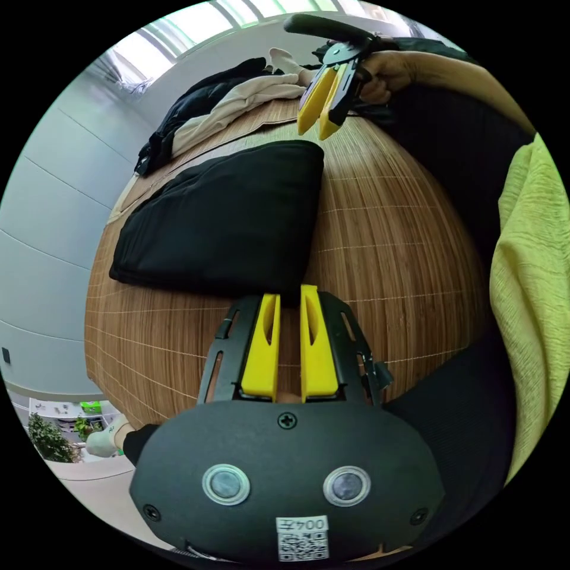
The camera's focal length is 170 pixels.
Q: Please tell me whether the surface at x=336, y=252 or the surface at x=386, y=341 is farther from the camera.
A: The surface at x=336, y=252 is more distant.
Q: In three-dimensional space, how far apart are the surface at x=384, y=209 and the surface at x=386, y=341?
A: Around 16.5 centimeters, point to point.
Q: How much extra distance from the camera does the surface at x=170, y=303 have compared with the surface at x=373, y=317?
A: Roughly 8.2 centimeters farther from the camera.
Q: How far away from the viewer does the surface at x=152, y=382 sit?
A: It's roughly 23.3 centimeters from the lens.
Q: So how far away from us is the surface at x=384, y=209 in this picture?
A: Approximately 18.4 centimeters.
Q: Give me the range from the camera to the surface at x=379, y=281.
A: Depth: 17.3 centimeters.
